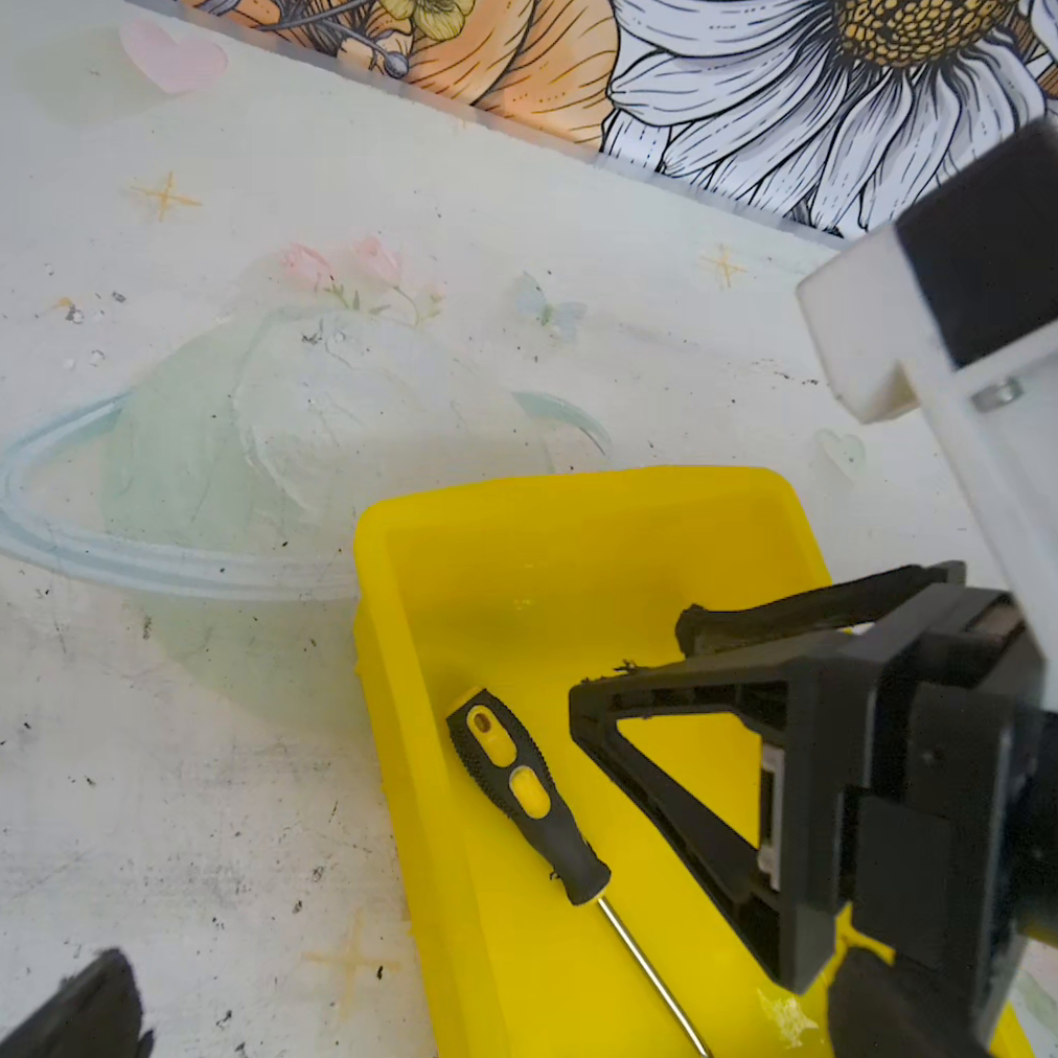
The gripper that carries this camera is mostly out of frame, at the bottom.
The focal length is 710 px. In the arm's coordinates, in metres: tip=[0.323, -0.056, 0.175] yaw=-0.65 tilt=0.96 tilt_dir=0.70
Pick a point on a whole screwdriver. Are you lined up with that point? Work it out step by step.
Whole screwdriver: at (531, 794)
Where the gripper would land if lowered vertically: (337, 985)
Error right in the image ≈ 0.059 m
Error up in the image ≈ 0.056 m
Image right, in the arm's axes = (cos(yaw), sin(yaw)) = (cos(-0.65), sin(-0.65)) = (0.796, -0.605)
Image up, in the arm's axes = (-sin(yaw), cos(yaw)) = (0.605, 0.796)
Move = error right * image right + error up * image up = 0.059 * (0.796, -0.605) + 0.056 * (0.605, 0.796) = (0.081, 0.009) m
Goal = tip + move = (0.323, -0.056) + (0.081, 0.009) = (0.404, -0.047) m
Length of the move = sqrt(0.081^2 + 0.009^2) = 0.081 m
Lined up (within 0.02 m)? 0.081 >= 0.02, so no
